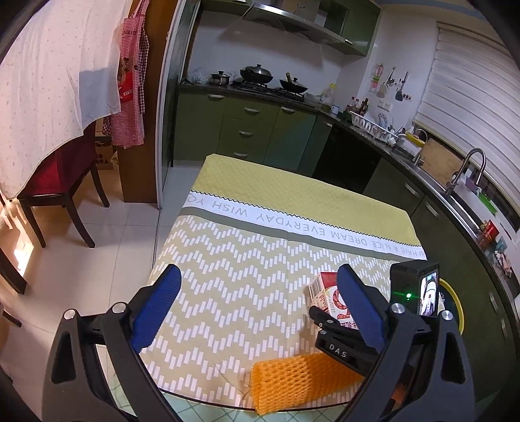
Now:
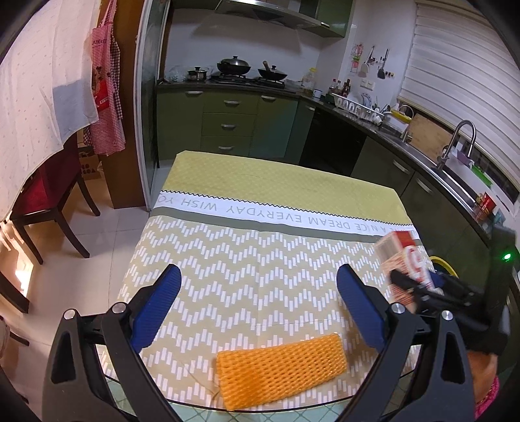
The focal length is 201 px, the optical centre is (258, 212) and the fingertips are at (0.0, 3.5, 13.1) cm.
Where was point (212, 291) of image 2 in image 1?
[245, 294]
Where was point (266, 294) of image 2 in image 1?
[295, 300]
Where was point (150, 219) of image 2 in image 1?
[180, 218]
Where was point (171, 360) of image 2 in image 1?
[202, 360]
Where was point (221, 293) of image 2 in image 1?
[253, 297]
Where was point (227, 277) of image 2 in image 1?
[259, 281]
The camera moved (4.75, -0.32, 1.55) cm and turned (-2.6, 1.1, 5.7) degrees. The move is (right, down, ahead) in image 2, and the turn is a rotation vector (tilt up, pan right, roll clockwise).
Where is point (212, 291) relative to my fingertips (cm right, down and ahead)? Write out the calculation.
Match in image 1: (245, 294)
Lens distortion: too large to triangulate
Depth by eye ≈ 24.1 cm
Right of the camera ≈ -6.0 cm
Down from the camera ≈ 10.2 cm
From the fingertips = (right, down, depth) - fingertips = (-6.0, 10.2, 24.1) - (0.0, 3.5, 13.1) = (-6.0, 6.7, 11.0) cm
Would closing now pinch that exact spot? no
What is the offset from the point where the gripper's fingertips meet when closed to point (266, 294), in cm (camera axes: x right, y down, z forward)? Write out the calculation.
Match in image 1: (295, 300)
Lens distortion: too large to triangulate
Depth by eye ≈ 25.1 cm
Right of the camera ≈ 1.2 cm
Down from the camera ≈ 10.9 cm
From the fingertips = (right, down, depth) - fingertips = (1.2, 10.9, 25.1) - (0.0, 3.5, 13.1) = (1.2, 7.4, 12.0) cm
Would closing now pinch that exact spot? no
